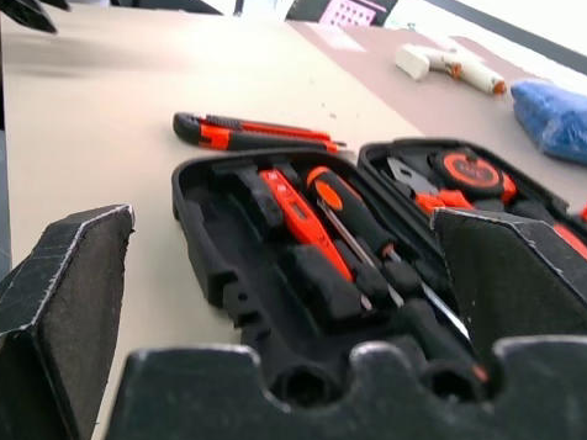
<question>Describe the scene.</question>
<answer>An open black tool case with orange and black tools lies on a light tabletop, with a utility knife beside it. Farther back are a white glue gun and something blue, partly out of view. Dark gripper parts show along the left, right and bottom edges.</answer>
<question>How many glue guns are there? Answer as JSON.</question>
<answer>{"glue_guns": 1}</answer>
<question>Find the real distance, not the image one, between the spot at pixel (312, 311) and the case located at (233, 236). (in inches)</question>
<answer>2.8 inches</answer>
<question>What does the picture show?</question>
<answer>A gripper's view of an open black tool kit with orange and black tools on a table.</answer>
